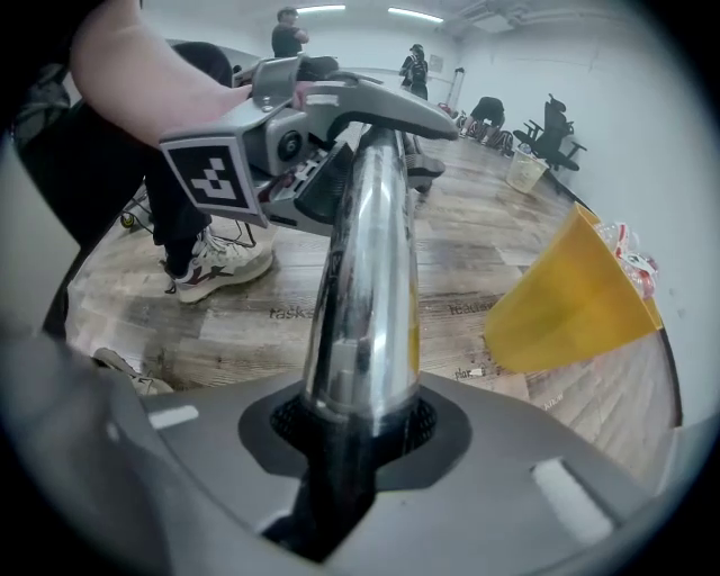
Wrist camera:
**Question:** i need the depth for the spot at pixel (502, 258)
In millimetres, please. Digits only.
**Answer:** 455

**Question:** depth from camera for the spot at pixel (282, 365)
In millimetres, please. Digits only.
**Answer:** 275

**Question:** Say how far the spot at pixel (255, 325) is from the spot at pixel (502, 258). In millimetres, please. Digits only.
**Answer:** 708

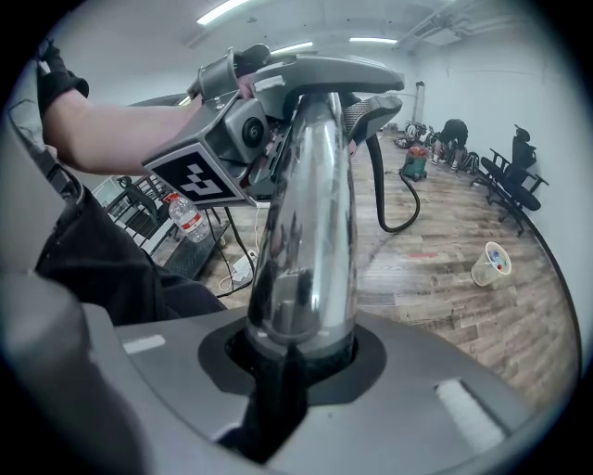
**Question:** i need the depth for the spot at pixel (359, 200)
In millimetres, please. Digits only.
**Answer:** 1471

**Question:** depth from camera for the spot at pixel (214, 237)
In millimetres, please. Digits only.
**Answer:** 1219

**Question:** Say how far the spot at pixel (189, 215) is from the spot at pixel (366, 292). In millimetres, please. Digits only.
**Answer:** 1533

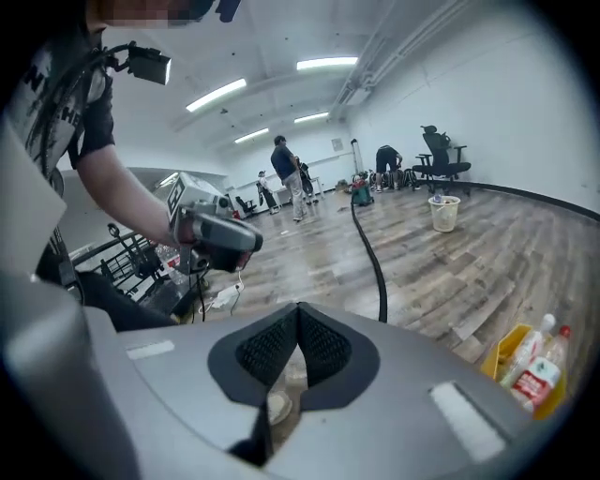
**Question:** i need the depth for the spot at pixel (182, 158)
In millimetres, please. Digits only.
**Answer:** 2850

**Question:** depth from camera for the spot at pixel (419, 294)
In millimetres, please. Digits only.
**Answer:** 560

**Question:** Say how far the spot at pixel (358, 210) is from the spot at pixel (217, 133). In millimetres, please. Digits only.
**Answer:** 4917

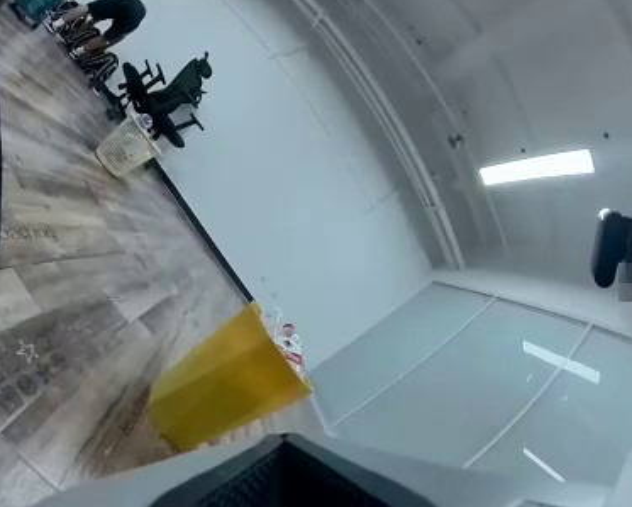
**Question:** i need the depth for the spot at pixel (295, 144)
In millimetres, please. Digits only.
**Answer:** 3276

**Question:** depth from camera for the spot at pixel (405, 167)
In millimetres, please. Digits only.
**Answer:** 3350

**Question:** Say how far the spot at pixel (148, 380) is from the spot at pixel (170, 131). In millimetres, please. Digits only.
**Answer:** 2537

